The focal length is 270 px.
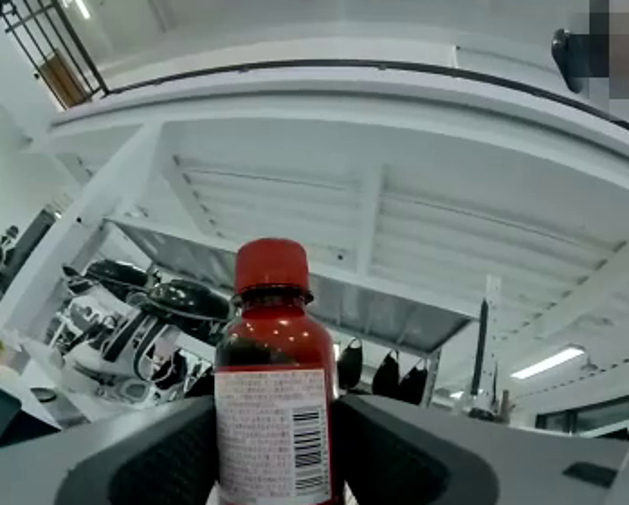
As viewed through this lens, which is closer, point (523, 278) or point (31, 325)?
point (31, 325)

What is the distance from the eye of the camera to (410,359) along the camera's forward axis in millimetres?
1395

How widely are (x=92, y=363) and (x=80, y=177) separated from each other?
3.683 meters

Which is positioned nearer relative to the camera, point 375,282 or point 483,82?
point 375,282

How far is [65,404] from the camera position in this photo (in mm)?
925

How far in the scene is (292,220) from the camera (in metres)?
2.620

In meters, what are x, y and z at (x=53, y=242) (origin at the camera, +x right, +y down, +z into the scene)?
(-1.454, -0.073, 1.123)

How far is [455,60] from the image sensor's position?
8.365ft

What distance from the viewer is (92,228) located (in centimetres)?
129.8

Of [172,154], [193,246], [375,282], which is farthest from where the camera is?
[172,154]

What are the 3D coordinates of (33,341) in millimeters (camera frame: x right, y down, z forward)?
(-1450, 459, 935)

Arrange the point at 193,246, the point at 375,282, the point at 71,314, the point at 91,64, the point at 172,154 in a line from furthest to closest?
the point at 71,314 > the point at 91,64 > the point at 172,154 > the point at 193,246 > the point at 375,282

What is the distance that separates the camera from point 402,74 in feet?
4.540

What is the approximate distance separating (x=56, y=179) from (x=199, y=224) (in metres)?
3.424

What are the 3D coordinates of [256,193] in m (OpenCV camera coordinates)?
(-0.534, -0.555, 2.475)

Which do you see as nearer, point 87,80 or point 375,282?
point 375,282

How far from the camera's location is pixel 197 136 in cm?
171.8

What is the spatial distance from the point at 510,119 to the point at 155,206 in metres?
3.799

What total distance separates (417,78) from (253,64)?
1880mm

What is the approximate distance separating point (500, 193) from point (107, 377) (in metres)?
2.423

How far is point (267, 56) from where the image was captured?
311.5 cm

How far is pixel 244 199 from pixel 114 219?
1410mm

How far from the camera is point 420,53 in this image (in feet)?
8.835
